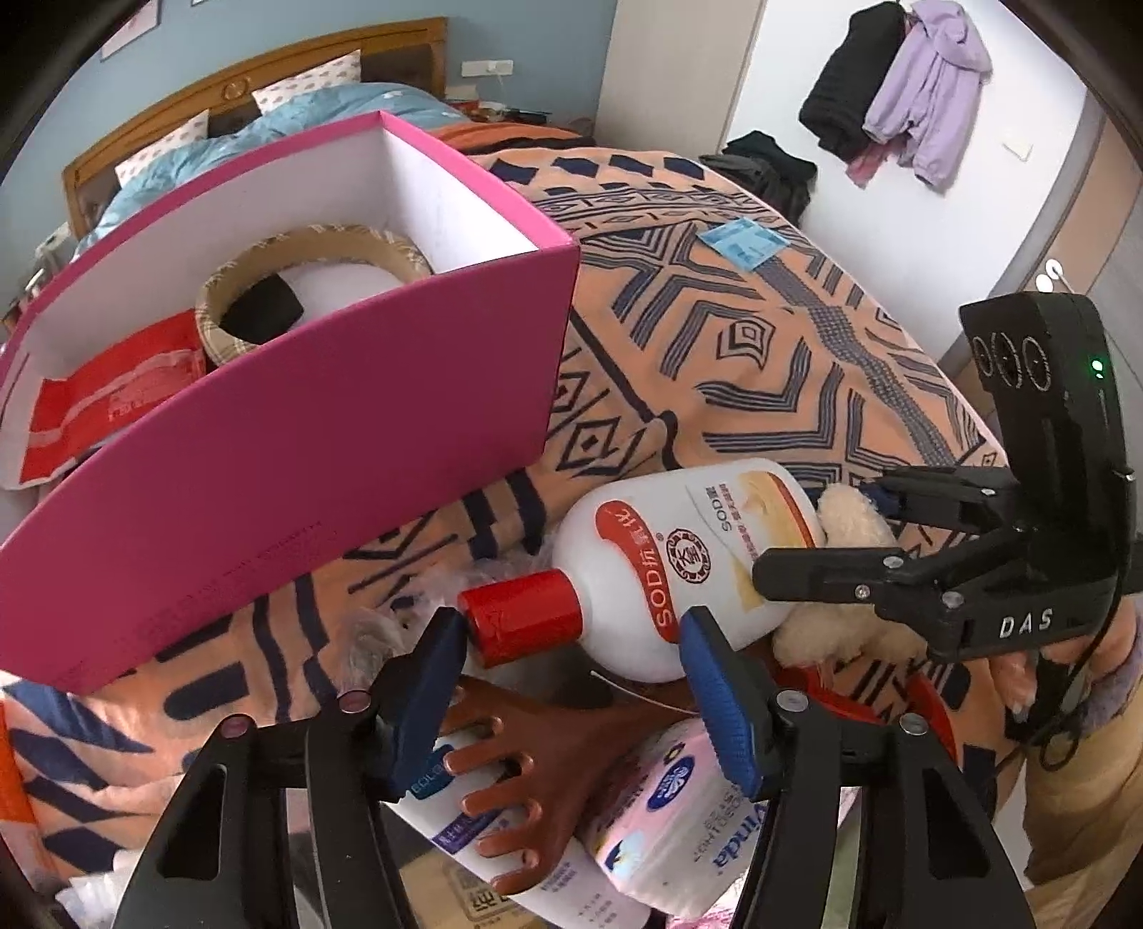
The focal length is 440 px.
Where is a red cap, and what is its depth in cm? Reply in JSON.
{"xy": [517, 618], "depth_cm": 11.5}
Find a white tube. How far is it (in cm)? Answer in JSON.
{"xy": [492, 867], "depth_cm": 8.6}
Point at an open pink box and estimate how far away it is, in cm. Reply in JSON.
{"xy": [285, 444], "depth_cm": 9.8}
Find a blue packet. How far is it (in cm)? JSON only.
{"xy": [743, 239], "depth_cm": 34.3}
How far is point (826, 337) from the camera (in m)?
0.284
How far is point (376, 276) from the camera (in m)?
0.239
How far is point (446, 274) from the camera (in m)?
0.090
